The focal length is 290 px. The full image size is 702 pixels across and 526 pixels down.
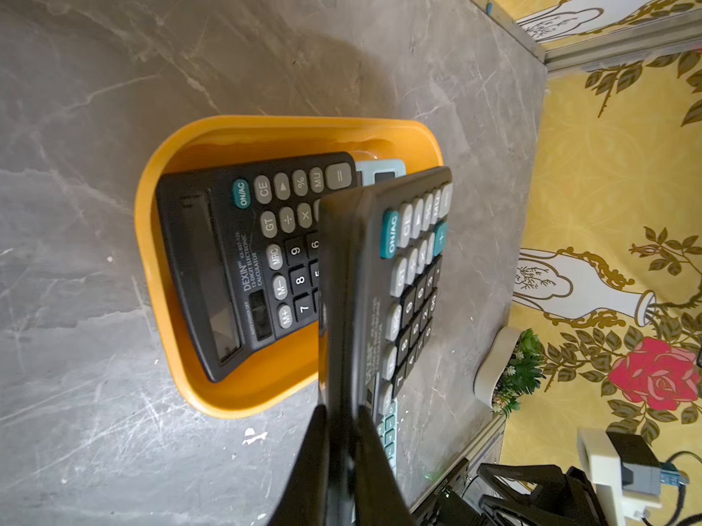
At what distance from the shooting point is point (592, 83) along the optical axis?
1.919 ft

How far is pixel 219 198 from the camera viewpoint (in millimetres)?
151

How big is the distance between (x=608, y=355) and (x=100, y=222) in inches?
32.85

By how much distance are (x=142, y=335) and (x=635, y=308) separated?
30.87 inches

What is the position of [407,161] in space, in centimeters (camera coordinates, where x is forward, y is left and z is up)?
(27.0, -5.1, 8.7)

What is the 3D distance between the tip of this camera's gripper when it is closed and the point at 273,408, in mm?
208

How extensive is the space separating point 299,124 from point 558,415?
84.2 centimetres

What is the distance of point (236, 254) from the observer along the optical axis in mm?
166

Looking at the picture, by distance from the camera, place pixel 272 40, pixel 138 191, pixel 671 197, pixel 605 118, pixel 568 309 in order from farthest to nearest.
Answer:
1. pixel 568 309
2. pixel 605 118
3. pixel 671 197
4. pixel 272 40
5. pixel 138 191

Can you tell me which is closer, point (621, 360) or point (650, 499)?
point (650, 499)

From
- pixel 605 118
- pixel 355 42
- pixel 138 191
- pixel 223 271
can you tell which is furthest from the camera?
pixel 605 118

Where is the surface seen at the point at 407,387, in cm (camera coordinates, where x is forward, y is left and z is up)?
(43.2, -8.0, -16.6)

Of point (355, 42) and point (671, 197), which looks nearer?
point (355, 42)

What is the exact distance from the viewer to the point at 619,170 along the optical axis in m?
0.576

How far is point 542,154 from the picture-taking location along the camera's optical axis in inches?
25.84

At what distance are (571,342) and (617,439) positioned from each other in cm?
42.9

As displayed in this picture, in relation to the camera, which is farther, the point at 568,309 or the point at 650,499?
the point at 568,309

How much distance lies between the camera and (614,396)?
62.9 centimetres

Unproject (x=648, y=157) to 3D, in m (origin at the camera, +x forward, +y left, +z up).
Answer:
(0.546, -0.528, 0.177)

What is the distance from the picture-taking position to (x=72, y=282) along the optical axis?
16.0 cm

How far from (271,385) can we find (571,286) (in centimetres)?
69.7

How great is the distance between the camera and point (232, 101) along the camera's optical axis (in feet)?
0.655

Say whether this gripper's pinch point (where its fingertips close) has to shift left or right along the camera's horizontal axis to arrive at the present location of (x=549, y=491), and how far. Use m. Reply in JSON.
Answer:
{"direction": "right", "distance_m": 0.208}

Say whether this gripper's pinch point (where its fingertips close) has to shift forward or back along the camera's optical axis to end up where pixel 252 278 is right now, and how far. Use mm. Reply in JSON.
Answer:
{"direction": "forward", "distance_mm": 84}

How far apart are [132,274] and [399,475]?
46.7cm

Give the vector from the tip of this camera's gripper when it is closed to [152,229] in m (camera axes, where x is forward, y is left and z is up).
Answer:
(0.030, 0.084, 0.062)

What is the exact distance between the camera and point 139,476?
8.07 inches
